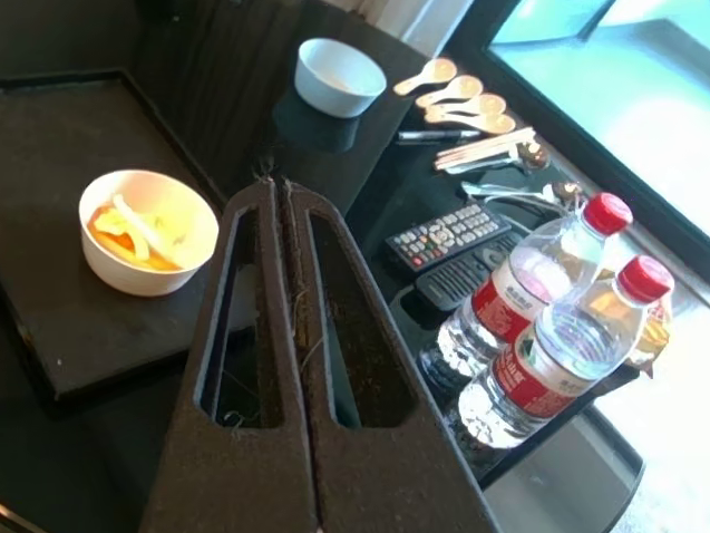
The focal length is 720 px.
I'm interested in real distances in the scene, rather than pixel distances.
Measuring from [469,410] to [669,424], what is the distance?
3.427 feet

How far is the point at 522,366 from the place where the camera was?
603 mm

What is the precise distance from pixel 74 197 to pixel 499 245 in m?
0.476

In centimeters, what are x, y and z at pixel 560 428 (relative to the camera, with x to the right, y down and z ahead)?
(18.6, 15.1, 72.1)

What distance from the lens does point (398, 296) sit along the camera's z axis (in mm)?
740

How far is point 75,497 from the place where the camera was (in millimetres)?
456

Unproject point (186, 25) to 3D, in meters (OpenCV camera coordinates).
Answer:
(-0.226, -0.324, 0.922)

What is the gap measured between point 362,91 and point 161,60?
270 millimetres

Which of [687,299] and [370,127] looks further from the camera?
[687,299]

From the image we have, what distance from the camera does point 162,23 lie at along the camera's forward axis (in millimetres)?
896

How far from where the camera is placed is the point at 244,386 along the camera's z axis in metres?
0.561

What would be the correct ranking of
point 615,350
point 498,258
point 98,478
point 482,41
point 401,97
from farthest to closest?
point 482,41, point 401,97, point 498,258, point 615,350, point 98,478

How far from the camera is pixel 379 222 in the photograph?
80.9cm

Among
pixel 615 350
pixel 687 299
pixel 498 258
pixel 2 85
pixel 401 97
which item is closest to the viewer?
pixel 615 350

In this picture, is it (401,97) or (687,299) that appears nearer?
(401,97)

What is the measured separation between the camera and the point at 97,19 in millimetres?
841

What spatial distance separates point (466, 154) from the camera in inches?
39.27

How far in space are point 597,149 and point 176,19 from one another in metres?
1.481

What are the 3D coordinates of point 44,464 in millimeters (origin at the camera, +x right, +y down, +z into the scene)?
(-210, 135, 460)

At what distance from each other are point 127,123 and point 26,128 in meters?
0.109

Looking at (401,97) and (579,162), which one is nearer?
(401,97)

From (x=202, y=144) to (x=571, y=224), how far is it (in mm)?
383

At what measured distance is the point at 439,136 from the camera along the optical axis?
39.54 inches
